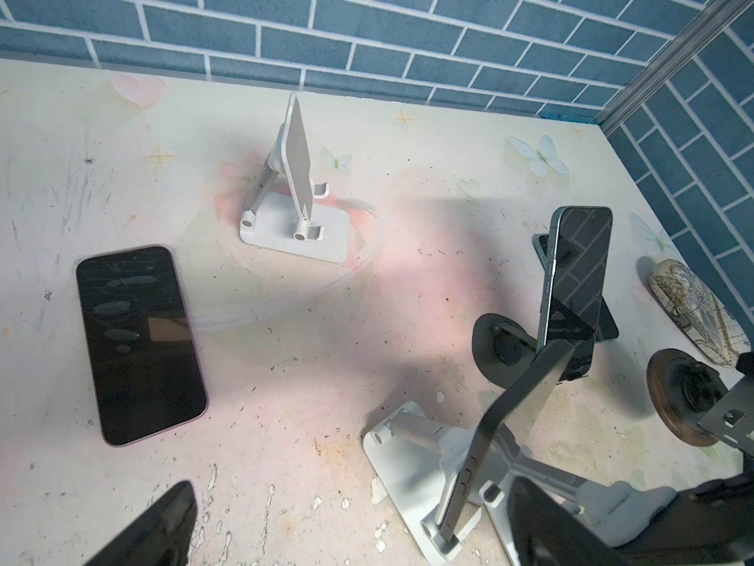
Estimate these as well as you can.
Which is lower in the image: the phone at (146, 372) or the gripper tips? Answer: the gripper tips
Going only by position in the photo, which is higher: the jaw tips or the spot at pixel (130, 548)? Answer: the jaw tips
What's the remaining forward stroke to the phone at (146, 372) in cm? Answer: roughly 14.3 centimetres
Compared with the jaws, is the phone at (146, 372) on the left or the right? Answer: left
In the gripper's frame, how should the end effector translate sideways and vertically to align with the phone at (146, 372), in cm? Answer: left by 15.7 centimetres, down by 6.5 centimetres
